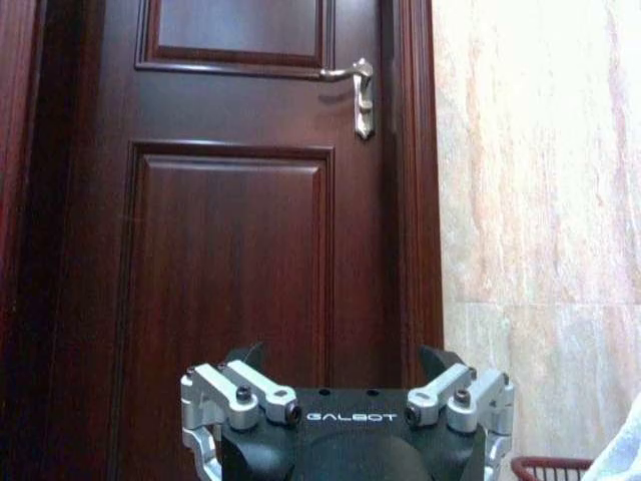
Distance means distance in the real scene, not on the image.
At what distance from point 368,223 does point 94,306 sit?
56.6cm

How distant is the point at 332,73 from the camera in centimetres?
72.2

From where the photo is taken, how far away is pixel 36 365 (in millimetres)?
580

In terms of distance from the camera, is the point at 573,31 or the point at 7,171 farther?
the point at 573,31

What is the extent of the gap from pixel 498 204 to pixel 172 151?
668 mm

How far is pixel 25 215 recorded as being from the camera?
55.4cm

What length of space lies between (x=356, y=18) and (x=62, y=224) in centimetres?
70.8

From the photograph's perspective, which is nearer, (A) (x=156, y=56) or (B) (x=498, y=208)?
(B) (x=498, y=208)

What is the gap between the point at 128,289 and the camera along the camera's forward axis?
651 mm

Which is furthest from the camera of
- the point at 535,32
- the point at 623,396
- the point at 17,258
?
the point at 535,32

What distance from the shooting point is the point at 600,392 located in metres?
0.604

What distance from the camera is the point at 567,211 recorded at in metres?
0.642

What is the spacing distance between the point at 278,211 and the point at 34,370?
1.605 ft

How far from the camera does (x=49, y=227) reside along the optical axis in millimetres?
607

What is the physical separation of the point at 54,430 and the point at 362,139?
0.742 metres

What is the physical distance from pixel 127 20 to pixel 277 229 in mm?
484

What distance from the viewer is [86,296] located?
63.8 cm

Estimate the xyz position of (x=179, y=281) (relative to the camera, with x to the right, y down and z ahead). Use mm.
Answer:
(-300, 51, 664)

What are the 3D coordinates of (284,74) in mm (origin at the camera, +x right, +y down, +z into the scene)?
(-93, -290, 728)

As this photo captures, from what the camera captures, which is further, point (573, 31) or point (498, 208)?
point (573, 31)

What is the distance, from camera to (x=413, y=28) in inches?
25.42

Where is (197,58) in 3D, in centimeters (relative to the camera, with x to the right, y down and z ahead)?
(-28.5, -31.3, 71.5)

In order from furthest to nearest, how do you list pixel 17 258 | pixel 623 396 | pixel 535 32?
pixel 535 32
pixel 623 396
pixel 17 258
